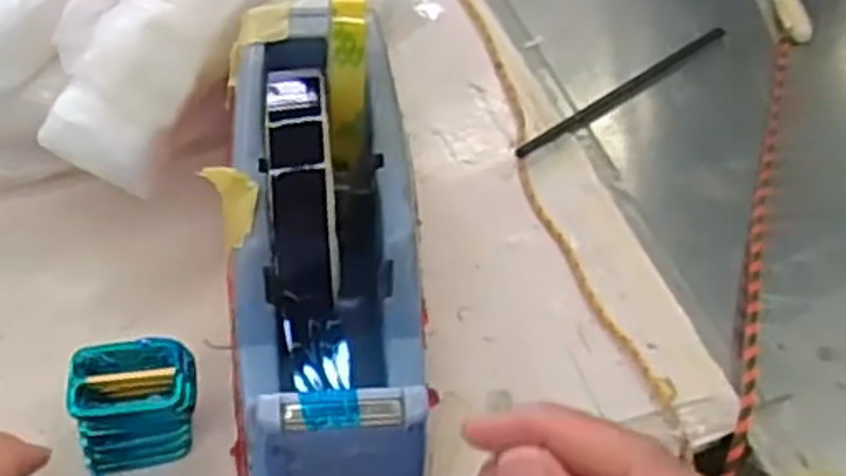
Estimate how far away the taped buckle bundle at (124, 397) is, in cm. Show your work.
Edges: (132, 339), (132, 470)
True size ~ 5.2 cm
Apparent size = 470 - 339 = 131 px
Focal length ~ 960 px
Distance from the camera = focal length * true size / apparent size = 960 * 5.2 / 131 = 38.1 cm
